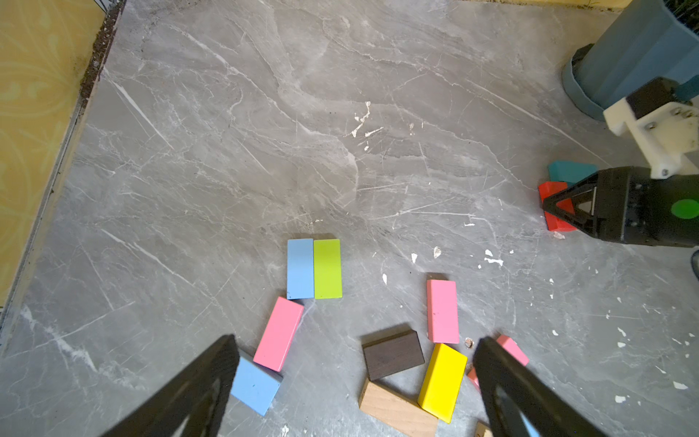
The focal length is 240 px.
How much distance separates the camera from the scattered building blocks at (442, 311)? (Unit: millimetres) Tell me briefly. The scattered building blocks at (442, 311) is at a depth of 267mm.
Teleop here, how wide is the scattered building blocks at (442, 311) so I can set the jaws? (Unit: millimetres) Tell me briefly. To grasp the scattered building blocks at (442, 311), the gripper must open about 33mm.
